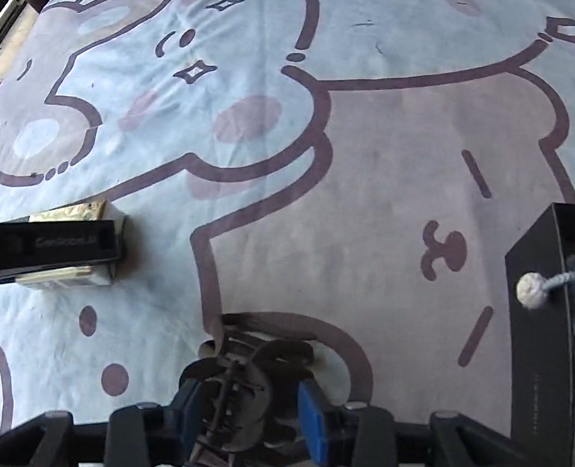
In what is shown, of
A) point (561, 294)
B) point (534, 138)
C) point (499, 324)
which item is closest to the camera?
point (561, 294)

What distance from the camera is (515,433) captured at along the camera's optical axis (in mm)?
178

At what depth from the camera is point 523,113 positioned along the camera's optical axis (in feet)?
0.862

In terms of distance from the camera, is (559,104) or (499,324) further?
(559,104)

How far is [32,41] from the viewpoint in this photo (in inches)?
16.87

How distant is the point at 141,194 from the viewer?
27.9cm

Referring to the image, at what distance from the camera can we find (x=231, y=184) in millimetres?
269

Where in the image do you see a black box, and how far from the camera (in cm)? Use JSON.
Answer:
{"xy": [536, 345], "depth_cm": 17.0}

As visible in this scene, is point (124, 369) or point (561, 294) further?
point (124, 369)

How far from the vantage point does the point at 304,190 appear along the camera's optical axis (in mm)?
259

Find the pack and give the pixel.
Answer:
(73,216)

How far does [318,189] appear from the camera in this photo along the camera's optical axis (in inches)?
10.17

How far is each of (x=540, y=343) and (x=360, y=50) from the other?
0.247 m

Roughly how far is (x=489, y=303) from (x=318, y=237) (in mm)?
108

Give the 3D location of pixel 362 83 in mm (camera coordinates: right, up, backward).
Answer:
(56, 111, -290)

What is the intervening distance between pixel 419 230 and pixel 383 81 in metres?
0.122

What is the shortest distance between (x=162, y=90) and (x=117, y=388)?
23.5 centimetres

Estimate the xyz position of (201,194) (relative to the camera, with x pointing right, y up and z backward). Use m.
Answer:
(-0.056, 0.026, -0.270)

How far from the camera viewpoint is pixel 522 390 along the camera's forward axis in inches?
7.05
